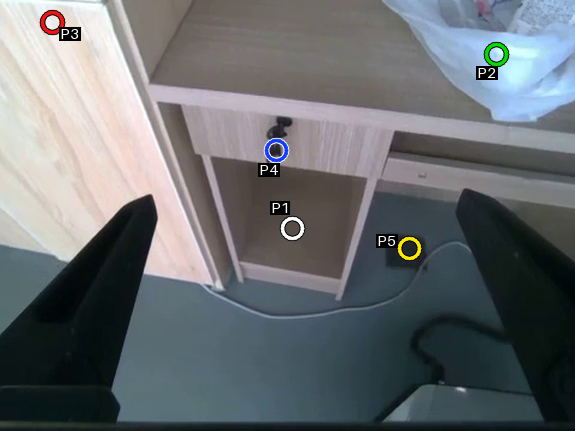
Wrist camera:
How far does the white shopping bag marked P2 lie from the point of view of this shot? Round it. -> Approx. 16 in
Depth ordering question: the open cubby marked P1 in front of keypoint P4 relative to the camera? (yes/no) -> No
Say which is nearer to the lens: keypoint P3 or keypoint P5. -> Keypoint P3
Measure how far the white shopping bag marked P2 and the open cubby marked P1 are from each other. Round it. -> Approx. 27 in
